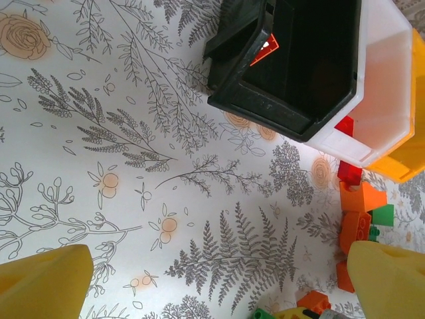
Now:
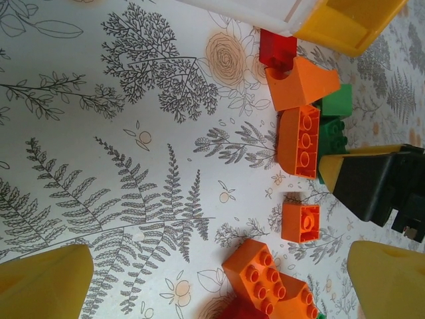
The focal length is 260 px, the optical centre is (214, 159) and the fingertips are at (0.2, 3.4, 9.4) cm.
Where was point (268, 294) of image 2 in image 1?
out of view
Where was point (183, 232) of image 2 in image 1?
[282, 272]
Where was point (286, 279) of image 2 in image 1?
out of view
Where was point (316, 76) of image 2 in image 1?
[373, 195]
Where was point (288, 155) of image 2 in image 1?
[347, 241]
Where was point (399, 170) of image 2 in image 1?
out of view
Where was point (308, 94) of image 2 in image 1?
[366, 205]
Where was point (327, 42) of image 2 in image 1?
[382, 174]
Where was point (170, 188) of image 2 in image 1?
[282, 243]
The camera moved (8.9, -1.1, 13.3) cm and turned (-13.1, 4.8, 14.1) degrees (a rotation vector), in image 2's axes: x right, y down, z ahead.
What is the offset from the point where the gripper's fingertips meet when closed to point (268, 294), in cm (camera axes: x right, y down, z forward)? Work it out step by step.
In image 1: out of view, so can't triangulate
Estimated depth: about 18.9 cm
Right of the camera = (x - centre x) * depth / focal length = (268 - 214) * 18.9 / 260 = 3.9 cm
Down from the camera = (y - centre y) * depth / focal length = (294 - 159) * 18.9 / 260 = 9.8 cm
Offset = (right, down, depth) - fingertips = (3.9, 9.8, 18.9) - (0.2, 3.4, 9.4) = (3.7, 6.4, 9.5) cm
Between the fingers? no
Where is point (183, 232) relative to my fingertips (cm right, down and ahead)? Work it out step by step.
In image 1: (282, 272)
Lens distortion: small
Corrected for the turn = (282, 272) rotated by (13.1, -4.8, -14.1) degrees = (272, 190)
Shift in x = 272 - 183 = 89 px
Pixels from centre = 272 - 214 = 58 px
Depth = (focal length * move right - pixels from centre * move ahead) / shift = (260 * 8.9 - 58 * 13.3) / 89 = (2314 - 771.4) / 89 = 1542.6 / 89 = 17.3 cm
Right of the camera = (x - centre x) * depth / focal length = (183 - 214) * 17.3 / 260 = -2.1 cm
Down from the camera = (y - centre y) * depth / focal length = (232 - 159) * 17.3 / 260 = 4.9 cm
Offset = (right, down, depth) - fingertips = (-2.1, 4.9, 17.3) - (0.2, 3.4, 9.4) = (-2.3, 1.5, 7.9) cm
Between the fingers? no
